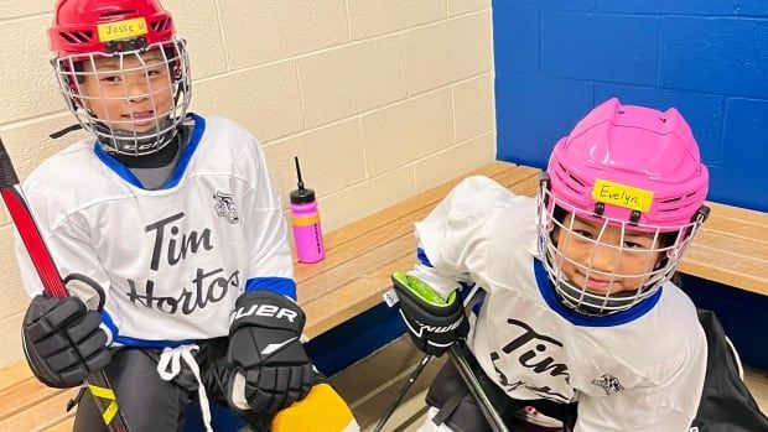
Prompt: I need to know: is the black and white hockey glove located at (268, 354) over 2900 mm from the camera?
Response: no

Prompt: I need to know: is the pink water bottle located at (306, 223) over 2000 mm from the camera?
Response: yes

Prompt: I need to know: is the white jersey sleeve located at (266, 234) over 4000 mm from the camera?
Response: no

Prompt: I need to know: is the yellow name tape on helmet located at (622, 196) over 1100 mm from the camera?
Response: yes

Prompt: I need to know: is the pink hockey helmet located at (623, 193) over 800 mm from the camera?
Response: yes

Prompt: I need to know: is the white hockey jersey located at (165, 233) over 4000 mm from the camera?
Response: no

